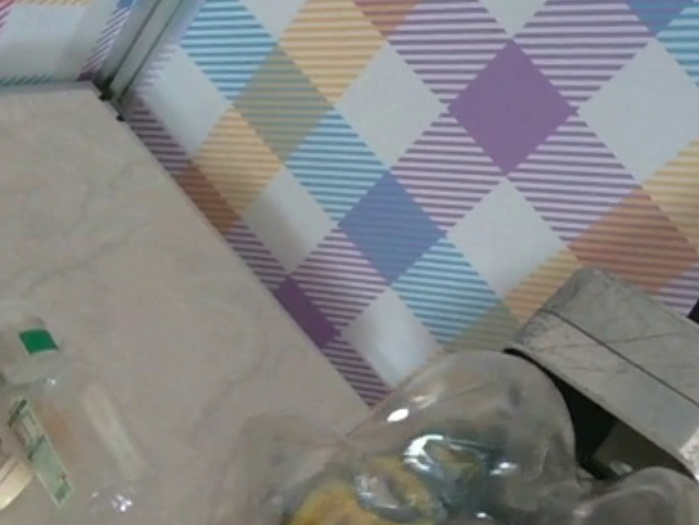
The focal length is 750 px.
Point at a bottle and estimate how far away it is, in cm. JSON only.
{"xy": [61, 416], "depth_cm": 51.0}
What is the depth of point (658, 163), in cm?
65.8
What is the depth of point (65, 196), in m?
0.666
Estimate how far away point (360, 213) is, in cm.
79.1
